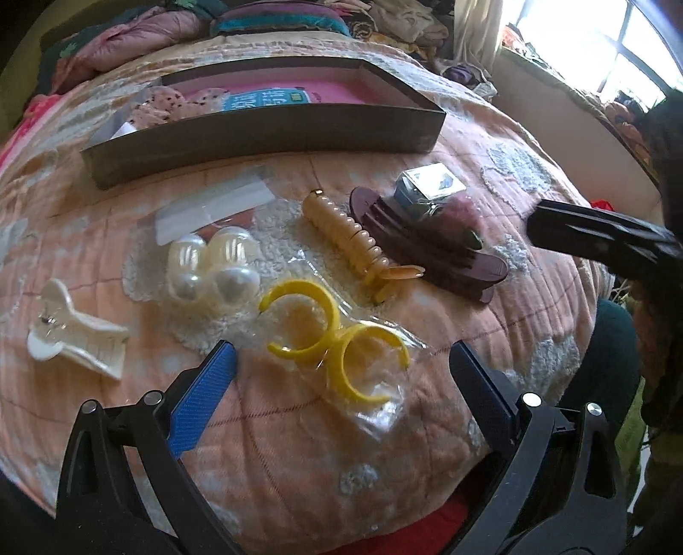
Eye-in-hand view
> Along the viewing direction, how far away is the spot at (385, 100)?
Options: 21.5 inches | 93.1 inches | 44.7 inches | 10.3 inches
10.3 inches
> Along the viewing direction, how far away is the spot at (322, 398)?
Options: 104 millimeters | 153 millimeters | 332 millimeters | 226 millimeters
104 millimeters
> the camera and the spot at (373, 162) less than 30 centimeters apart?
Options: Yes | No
Yes
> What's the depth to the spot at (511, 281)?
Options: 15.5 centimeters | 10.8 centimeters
15.5 centimeters
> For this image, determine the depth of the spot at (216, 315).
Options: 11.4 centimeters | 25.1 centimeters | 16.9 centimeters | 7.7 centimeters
11.4 centimeters
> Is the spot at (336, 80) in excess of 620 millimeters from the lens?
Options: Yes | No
No
